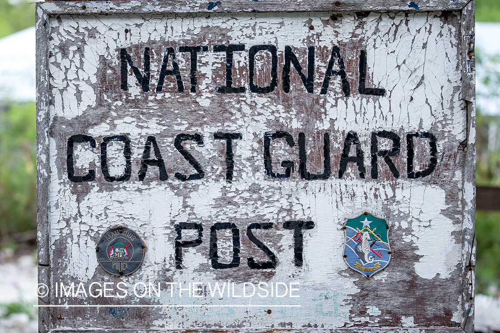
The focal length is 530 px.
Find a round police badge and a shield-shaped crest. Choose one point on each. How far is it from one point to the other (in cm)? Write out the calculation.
Round police badge: at (120, 251), depth: about 97.0 cm
Shield-shaped crest: at (367, 244), depth: about 96.5 cm
Difference in the image plane: about 44.9 cm
Depth difference = 97.0 - 96.5 = 0.5 cm
Straight-line distance = sqrt(difference in the image plane^2 + depth difference^2) = sqrt(44.9^2 + 0.5^2) = 44.9 cm
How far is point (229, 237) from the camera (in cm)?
97.4
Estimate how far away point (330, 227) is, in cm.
97.3
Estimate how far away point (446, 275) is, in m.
0.966
